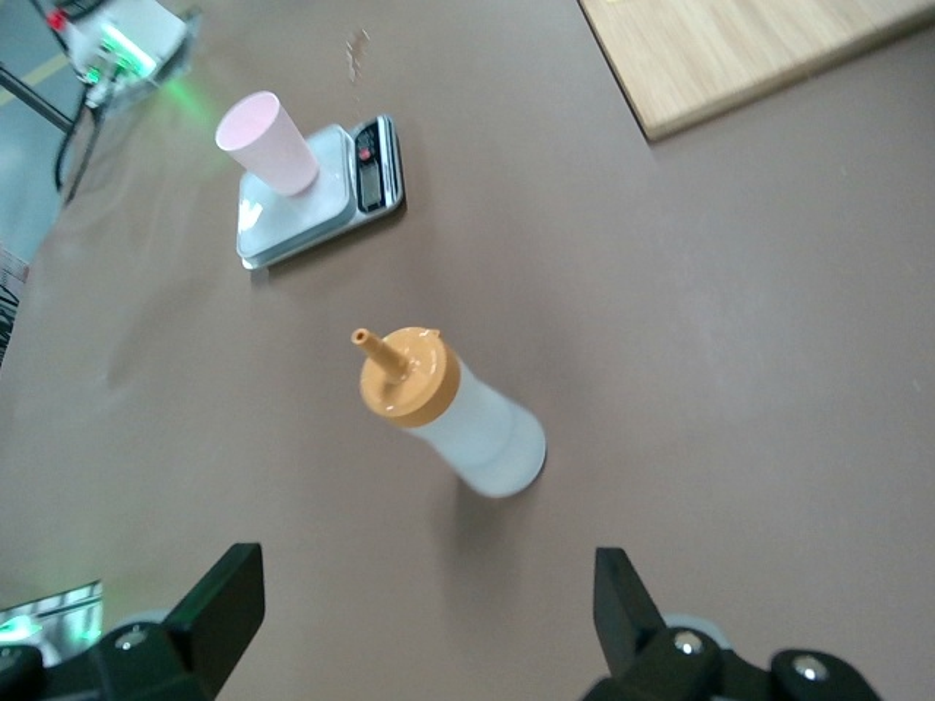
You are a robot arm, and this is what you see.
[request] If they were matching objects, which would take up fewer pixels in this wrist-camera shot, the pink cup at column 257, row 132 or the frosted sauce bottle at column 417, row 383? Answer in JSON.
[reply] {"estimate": "the pink cup"}
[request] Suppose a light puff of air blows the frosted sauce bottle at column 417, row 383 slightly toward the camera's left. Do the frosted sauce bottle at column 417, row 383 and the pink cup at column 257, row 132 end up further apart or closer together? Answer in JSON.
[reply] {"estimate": "closer together"}
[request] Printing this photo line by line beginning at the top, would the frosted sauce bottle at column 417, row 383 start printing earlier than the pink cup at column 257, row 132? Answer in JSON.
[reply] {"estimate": "no"}
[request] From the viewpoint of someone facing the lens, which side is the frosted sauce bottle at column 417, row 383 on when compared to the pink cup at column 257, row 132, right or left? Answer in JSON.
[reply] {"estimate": "left"}
